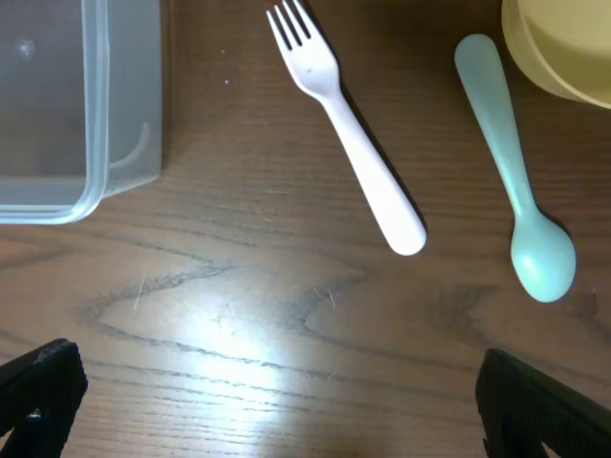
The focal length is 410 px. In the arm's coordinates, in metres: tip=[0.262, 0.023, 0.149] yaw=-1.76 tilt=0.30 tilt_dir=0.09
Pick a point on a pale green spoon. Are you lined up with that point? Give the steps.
Pale green spoon: at (541, 252)
Going straight down, the gripper lands at: (297, 247)
Gap right in the image ≈ 0.140 m
Gap up in the image ≈ 0.002 m
Image right, in the arm's axes = (cos(yaw), sin(yaw)) = (cos(-1.76), sin(-1.76)) = (-0.188, -0.982)
Image up, in the arm's axes = (-sin(yaw), cos(yaw)) = (0.982, -0.188)
Move = gap right × image right + gap up × image up = 0.140 × (-0.188, -0.982) + 0.002 × (0.982, -0.188) = (-0.024, -0.138) m
New position = tip + move = (0.262, 0.023) + (-0.024, -0.138) = (0.238, -0.115) m
Distance to move = √((-0.024)² + (-0.138)²) = 0.140 m
Lined up (within 0.02 m)? 0.140 ≥ 0.02, so no
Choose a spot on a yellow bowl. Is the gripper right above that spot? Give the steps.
Yellow bowl: at (596, 48)
Going straight down, the gripper lands at: (297, 247)
Gap right in the image ≈ 0.158 m
Gap up in the image ≈ 0.114 m
Image right, in the arm's axes = (cos(yaw), sin(yaw)) = (cos(-1.76), sin(-1.76)) = (-0.188, -0.982)
Image up, in the arm's axes = (-sin(yaw), cos(yaw)) = (0.982, -0.188)
Move = gap right × image right + gap up × image up = 0.158 × (-0.188, -0.982) + 0.114 × (0.982, -0.188) = (0.082, -0.177) m
New position = tip + move = (0.262, 0.023) + (0.082, -0.177) = (0.344, -0.154) m
Distance to move = √(0.082² + (-0.177)²) = 0.195 m
Lined up (within 0.02 m)? 0.195 ≥ 0.02, so no
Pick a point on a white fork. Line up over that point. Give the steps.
White fork: at (307, 52)
Going straight down, the gripper lands at: (297, 247)
Gap right in the image ≈ 0.004 m
Gap up in the image ≈ 0.113 m
Image right, in the arm's axes = (cos(yaw), sin(yaw)) = (cos(-1.76), sin(-1.76)) = (-0.188, -0.982)
Image up, in the arm's axes = (-sin(yaw), cos(yaw)) = (0.982, -0.188)
Move = gap right × image right + gap up × image up = 0.004 × (-0.188, -0.982) + 0.113 × (0.982, -0.188) = (0.110, -0.025) m
New position = tip + move = (0.262, 0.023) + (0.110, -0.025) = (0.372, -0.002) m
Distance to move = √(0.110² + (-0.025)²) = 0.113 m
Lined up to begin with (within 0.02 m)? 0.113 ≥ 0.02, so no
